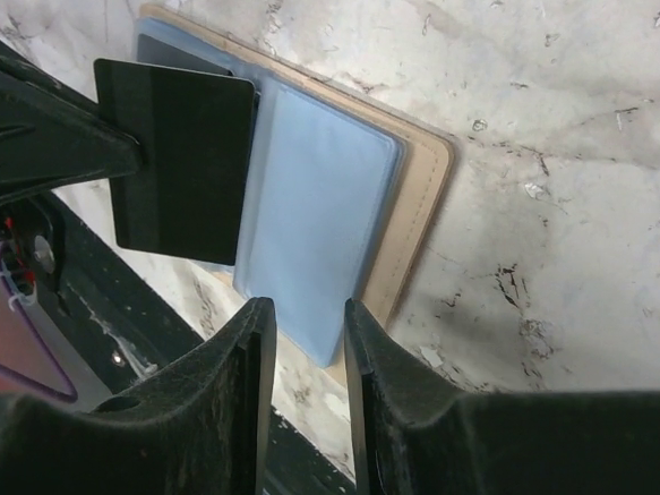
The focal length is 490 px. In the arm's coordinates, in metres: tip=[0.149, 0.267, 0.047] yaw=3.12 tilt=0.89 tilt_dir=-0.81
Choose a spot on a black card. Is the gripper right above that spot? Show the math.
Black card: pixel (183, 109)
Where the gripper would land: (370, 281)
Error right in the image ~ -0.062 m
Error up in the image ~ 0.059 m
Image right, in the arm's axes = (cos(yaw), sin(yaw)) = (cos(3.12), sin(3.12)) = (-1.000, 0.022)
Image up, in the arm's axes = (-sin(yaw), cos(yaw)) = (-0.022, -1.000)
Move = error right * image right + error up * image up = -0.062 * (-1.000, 0.022) + 0.059 * (-0.022, -1.000) = (0.061, -0.060) m
Target = tip + move = (0.149, 0.267) + (0.061, -0.060) = (0.210, 0.207) m
Length of the move = sqrt(0.061**2 + (-0.060)**2) = 0.086 m
Lined up (within 0.02 m)? 0.086 >= 0.02, so no
